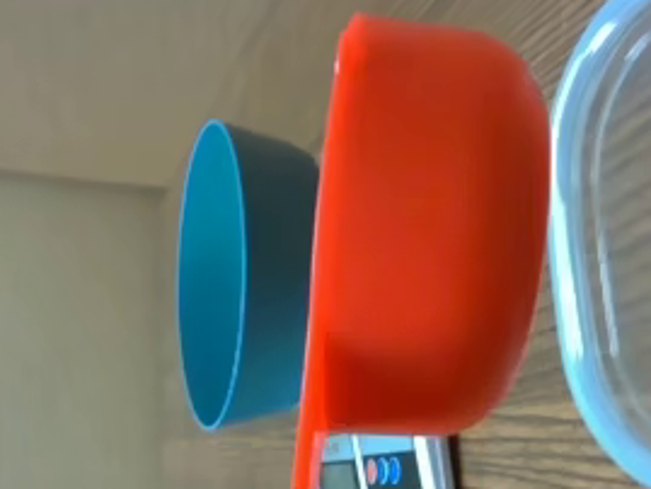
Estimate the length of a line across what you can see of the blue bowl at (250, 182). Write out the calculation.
Actual size: about 14.0 cm
Opposite edges: (232, 421), (254, 134)
Size in the image = sqrt((254 - 232)^2 + (421 - 134)^2) = 288 px
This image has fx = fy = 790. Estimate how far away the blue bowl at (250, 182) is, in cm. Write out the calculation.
Distance from the camera = focal length * actual size / size in the image = 790 * 14.0 / 288 = 38.4 cm
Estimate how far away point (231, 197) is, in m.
0.485
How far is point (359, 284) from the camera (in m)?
0.091
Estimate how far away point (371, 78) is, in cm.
9.2
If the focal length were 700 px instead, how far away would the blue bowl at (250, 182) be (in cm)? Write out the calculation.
Distance from the camera = focal length * actual size / size in the image = 700 * 14.0 / 288 = 34.0 cm
